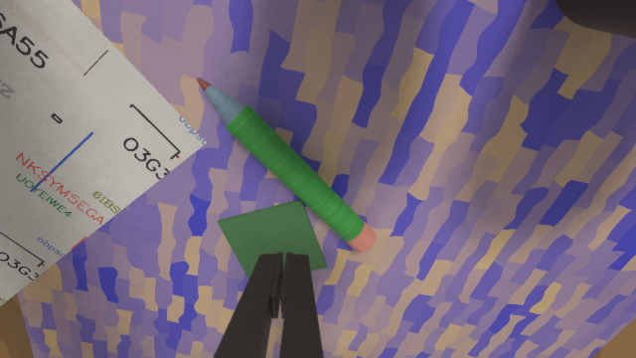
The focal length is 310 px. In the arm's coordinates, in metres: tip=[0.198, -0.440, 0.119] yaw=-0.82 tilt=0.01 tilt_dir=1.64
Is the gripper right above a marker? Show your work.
Marker: pixel (289, 168)
Spot straight below the gripper: (298, 174)
Gap right in the image ~ -0.004 m
Gap up in the image ~ 0.004 m
Image right, in the arm's axes = (cos(yaw), sin(yaw)) = (cos(-0.82), sin(-0.82)) = (0.682, -0.731)
Image up, in the arm's axes = (-sin(yaw), cos(yaw)) = (0.731, 0.682)
Move = gap right * image right + gap up * image up = -0.004 * (0.682, -0.731) + 0.004 * (0.731, 0.682) = (0.000, 0.006) m
Goal = tip + move = (0.198, -0.440) + (0.000, 0.006) = (0.198, -0.434) m
Length of the move = sqrt(0.000**2 + 0.006**2) = 0.006 m
Lined up (within 0.02 m)? 0.006 < 0.02, so yes
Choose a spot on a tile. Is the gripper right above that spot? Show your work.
Tile: pixel (272, 235)
Spot straight below the gripper: (298, 174)
Gap right in the image ~ -0.017 m
Gap up in the image ~ -0.048 m
Image right, in the arm's axes = (cos(yaw), sin(yaw)) = (cos(-0.82), sin(-0.82)) = (0.682, -0.731)
Image up, in the arm's axes = (-sin(yaw), cos(yaw)) = (0.731, 0.682)
Move = gap right * image right + gap up * image up = -0.017 * (0.682, -0.731) + (-0.048) * (0.731, 0.682) = (-0.047, -0.020) m
Goal = tip + move = (0.198, -0.440) + (-0.047, -0.020) = (0.151, -0.460) m
Length of the move = sqrt((-0.047)**2 + (-0.020)**2) = 0.051 m
Lined up (within 0.02 m)? 0.051 >= 0.02, so no
